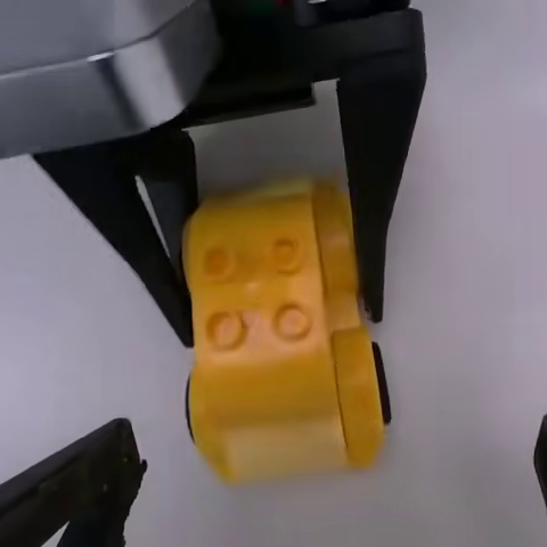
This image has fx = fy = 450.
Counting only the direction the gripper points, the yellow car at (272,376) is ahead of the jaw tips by 2 cm.
